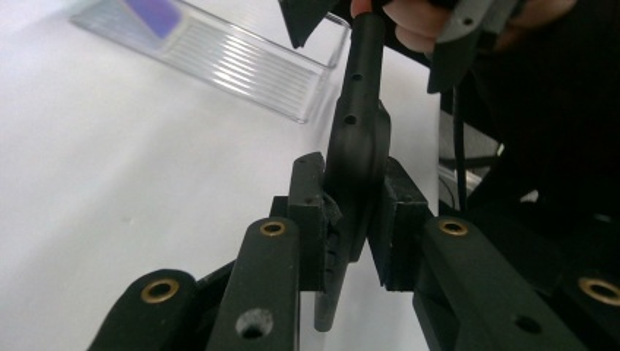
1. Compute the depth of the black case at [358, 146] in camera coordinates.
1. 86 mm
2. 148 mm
1
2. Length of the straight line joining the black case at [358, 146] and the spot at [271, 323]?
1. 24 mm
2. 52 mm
2
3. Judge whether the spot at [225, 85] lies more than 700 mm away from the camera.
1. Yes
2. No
2
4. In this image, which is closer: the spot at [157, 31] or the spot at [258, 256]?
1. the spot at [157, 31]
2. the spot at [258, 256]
2
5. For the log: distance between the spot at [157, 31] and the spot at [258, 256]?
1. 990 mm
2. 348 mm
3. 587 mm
2
